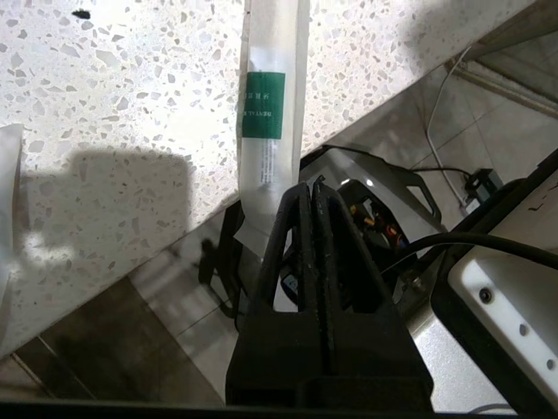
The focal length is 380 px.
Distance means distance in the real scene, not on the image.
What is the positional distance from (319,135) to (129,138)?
0.092 metres

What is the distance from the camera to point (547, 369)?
258 millimetres

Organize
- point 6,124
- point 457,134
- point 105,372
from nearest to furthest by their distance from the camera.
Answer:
point 6,124 < point 105,372 < point 457,134

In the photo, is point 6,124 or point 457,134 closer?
point 6,124

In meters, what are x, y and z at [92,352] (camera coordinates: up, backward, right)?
(-0.387, -1.010, -0.504)

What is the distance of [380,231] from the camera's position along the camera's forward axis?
1035mm

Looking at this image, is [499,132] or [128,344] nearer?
[128,344]

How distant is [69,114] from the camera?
16.1cm

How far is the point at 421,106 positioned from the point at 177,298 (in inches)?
38.66

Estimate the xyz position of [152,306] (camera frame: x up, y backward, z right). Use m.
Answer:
(-0.286, -1.110, -0.373)

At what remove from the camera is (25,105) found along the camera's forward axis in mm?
155

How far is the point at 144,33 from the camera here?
0.166m

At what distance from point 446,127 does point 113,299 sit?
1174 mm

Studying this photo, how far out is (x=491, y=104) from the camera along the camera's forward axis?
4.286ft

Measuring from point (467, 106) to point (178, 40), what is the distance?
1331 mm

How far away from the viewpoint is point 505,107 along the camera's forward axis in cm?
132.5

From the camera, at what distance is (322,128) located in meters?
0.197

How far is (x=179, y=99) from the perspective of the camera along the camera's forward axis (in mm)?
173

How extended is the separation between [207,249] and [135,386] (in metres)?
0.425

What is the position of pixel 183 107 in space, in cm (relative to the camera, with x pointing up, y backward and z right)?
(4.6, -17.4, -4.4)

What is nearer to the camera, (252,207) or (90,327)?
(252,207)

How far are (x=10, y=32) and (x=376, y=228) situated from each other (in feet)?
3.172

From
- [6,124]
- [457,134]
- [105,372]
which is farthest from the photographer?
[457,134]
